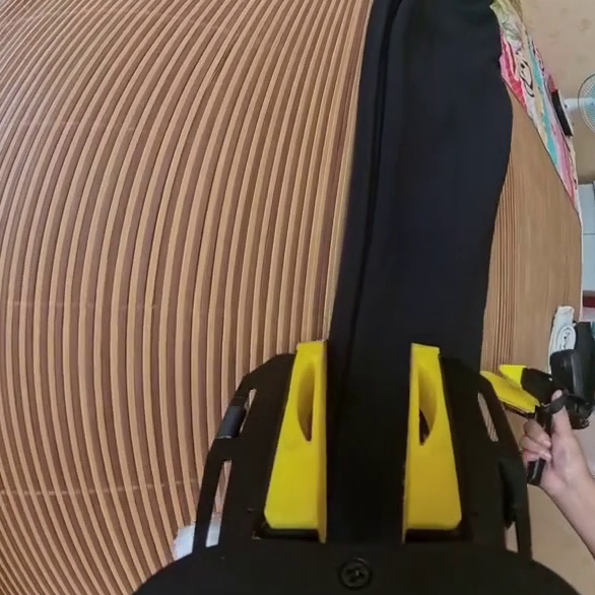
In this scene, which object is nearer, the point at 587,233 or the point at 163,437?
the point at 163,437

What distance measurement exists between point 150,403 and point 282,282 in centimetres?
10.3

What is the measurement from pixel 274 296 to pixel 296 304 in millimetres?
16

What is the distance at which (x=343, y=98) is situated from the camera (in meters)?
0.199

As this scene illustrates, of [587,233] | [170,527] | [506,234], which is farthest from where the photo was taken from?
[587,233]

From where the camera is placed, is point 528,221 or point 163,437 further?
point 528,221

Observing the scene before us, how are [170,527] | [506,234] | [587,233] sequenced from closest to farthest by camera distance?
[170,527], [506,234], [587,233]

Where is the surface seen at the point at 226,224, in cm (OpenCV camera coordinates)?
(-4.1, -4.1, 16.3)

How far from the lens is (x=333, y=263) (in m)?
0.196

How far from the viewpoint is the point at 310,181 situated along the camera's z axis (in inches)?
7.39

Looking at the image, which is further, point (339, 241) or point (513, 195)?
point (513, 195)

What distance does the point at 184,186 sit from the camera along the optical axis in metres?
0.150

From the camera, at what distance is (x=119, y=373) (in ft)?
0.441

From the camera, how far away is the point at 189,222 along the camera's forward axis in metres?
0.153

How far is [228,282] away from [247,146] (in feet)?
0.273

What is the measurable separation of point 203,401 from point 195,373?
0.017 metres

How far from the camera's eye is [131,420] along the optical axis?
0.134 meters

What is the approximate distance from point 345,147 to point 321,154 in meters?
0.024

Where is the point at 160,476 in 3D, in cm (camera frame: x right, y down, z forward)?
(-8.5, 9.6, 13.7)

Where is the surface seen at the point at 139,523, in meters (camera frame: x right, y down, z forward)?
(-0.105, 0.124, 0.125)

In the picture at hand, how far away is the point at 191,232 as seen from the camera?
6.04 inches

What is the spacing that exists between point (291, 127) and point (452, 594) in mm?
230

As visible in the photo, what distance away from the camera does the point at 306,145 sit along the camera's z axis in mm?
185
